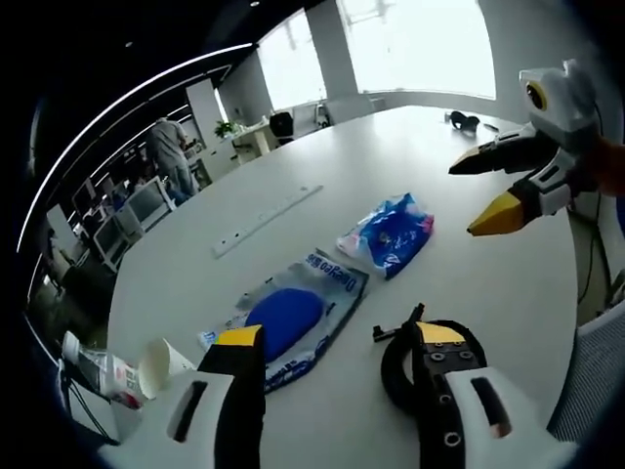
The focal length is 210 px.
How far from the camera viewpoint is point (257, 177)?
670 millimetres

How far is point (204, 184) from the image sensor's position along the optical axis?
274.3cm

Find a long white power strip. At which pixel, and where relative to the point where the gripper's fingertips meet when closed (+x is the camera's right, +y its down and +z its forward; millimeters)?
(265, 221), offset (-141, -92, 299)

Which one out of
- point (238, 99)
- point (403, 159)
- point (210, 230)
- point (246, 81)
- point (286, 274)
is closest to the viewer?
point (286, 274)

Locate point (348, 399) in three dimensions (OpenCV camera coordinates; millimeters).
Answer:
(15, 151, 155)

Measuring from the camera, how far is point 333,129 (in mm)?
1017

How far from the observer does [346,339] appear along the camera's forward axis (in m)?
0.21

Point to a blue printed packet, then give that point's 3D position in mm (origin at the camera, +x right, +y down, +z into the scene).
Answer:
[389,232], at (83, -13, 295)

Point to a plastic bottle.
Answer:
(99, 370)

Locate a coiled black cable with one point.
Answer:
[395, 362]

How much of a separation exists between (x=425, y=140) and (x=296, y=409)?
2.689ft

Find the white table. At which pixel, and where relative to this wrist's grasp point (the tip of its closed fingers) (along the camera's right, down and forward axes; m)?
[479, 293], offset (0.182, 0.014, 0.077)

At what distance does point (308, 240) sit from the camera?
0.34m

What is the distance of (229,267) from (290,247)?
11.9 centimetres

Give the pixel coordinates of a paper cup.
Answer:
[158, 367]

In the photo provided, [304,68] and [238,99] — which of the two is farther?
[238,99]

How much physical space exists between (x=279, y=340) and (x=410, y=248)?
0.20m

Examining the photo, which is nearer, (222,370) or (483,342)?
(222,370)

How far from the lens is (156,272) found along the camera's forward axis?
1.269ft

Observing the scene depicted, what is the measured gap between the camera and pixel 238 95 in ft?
12.96

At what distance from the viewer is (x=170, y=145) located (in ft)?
5.36

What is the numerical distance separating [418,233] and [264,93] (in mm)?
4666

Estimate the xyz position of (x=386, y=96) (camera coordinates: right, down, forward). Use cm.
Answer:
(63.5, -171.0, 195.4)
